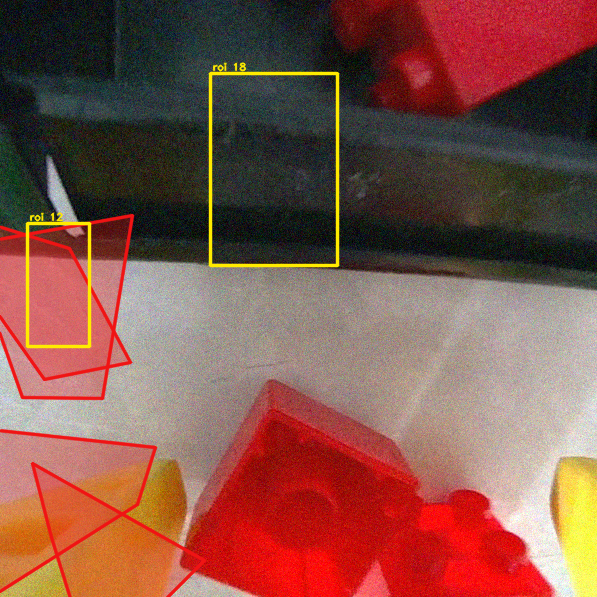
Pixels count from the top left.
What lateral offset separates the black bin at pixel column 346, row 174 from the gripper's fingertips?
Left by 0.003 m.
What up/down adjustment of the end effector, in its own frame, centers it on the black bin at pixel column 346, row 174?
Up by 0.059 m.
